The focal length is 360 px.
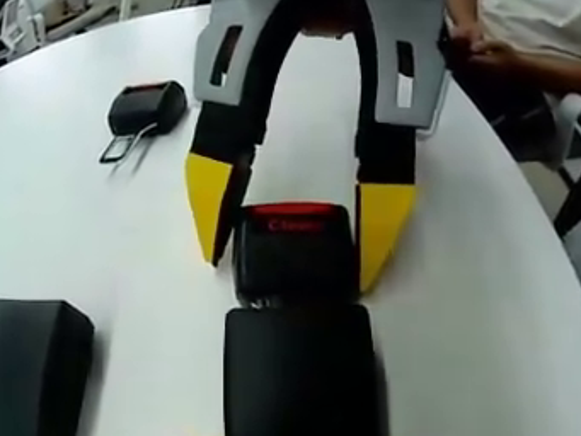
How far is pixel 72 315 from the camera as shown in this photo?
126 mm

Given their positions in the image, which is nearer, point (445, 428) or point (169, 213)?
point (445, 428)

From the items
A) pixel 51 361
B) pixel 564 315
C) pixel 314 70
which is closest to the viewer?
pixel 51 361

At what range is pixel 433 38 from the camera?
120 millimetres

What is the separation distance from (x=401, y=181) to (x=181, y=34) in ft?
1.323

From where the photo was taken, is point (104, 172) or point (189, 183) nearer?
point (189, 183)

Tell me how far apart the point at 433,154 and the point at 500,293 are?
10.8 centimetres

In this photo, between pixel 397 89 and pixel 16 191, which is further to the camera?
pixel 16 191

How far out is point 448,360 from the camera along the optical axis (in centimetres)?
13.4

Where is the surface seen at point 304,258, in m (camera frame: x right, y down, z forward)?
(0.005, 0.016, 0.140)

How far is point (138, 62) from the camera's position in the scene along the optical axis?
35.8cm

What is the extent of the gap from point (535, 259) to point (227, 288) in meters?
0.168

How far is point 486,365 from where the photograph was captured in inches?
5.16

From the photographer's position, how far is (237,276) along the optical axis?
0.141 metres

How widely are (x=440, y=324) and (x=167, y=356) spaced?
120 mm

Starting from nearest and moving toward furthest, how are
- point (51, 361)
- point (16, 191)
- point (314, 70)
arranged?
point (51, 361) < point (16, 191) < point (314, 70)

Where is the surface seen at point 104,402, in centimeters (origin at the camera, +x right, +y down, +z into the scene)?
(-7.9, 7.4, 12.2)

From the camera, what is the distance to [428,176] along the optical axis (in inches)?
8.32

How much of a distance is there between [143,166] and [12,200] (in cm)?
11.3

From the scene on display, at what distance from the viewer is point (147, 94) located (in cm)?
23.9

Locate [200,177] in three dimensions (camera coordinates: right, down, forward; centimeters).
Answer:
(-3.8, -1.7, 14.8)

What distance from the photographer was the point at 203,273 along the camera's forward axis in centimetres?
16.5

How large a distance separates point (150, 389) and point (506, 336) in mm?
161
